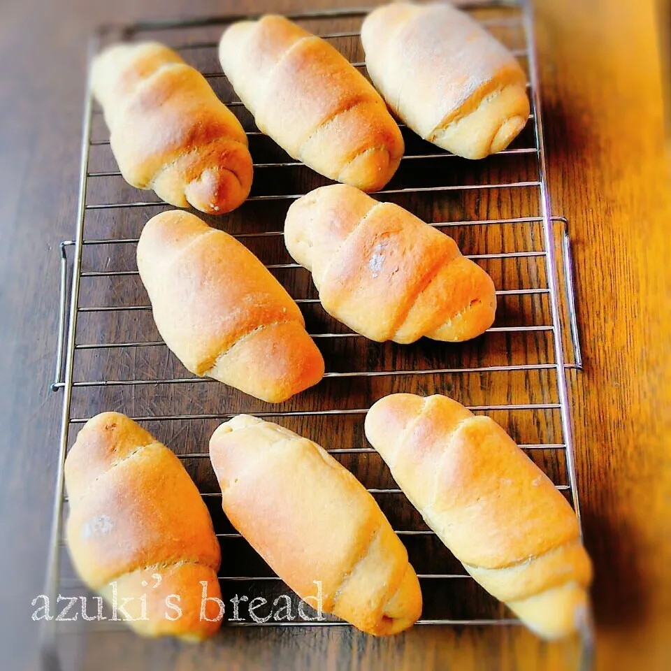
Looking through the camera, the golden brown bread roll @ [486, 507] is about 44 cm away.
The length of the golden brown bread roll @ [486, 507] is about 13 cm.
